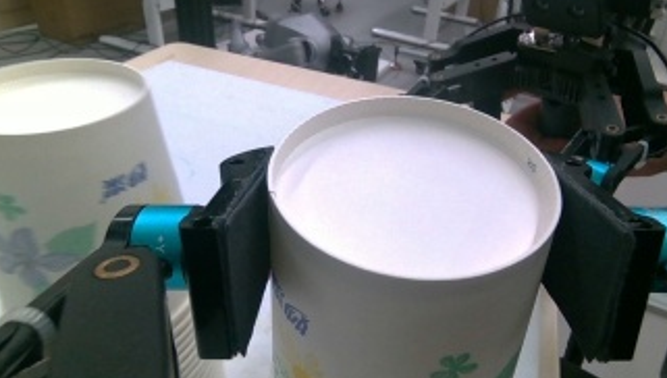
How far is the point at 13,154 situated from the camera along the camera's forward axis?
0.394ft

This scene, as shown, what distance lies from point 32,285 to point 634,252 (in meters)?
0.16

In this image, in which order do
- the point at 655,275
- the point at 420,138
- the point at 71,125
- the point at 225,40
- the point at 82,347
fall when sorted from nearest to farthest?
the point at 82,347
the point at 655,275
the point at 420,138
the point at 71,125
the point at 225,40

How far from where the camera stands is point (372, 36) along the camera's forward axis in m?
2.74

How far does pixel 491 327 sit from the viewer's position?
0.245ft

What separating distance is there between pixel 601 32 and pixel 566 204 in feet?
0.54

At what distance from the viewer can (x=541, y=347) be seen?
0.934ft

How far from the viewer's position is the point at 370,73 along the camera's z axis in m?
2.01

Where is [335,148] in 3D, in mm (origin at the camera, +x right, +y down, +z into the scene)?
(1, -9, 95)

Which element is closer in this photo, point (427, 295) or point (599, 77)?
point (427, 295)

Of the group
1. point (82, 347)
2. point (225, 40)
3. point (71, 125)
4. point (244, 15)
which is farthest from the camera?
point (244, 15)

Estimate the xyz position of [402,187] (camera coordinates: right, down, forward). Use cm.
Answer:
(1.3, 0.0, 8.6)

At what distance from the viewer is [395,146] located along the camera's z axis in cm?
9.5

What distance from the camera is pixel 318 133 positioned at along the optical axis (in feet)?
0.32

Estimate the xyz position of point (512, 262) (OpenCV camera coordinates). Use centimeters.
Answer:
(2.8, 1.2, 7.0)

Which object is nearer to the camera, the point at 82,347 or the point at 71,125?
the point at 82,347

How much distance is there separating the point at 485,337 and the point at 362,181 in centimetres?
3.5

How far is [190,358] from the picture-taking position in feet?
0.64

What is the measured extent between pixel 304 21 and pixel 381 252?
2.12 meters

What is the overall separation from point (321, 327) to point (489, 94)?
0.21 meters

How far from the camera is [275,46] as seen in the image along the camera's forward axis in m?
2.05

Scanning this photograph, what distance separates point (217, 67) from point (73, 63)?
514 millimetres

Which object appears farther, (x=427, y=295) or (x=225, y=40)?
(x=225, y=40)
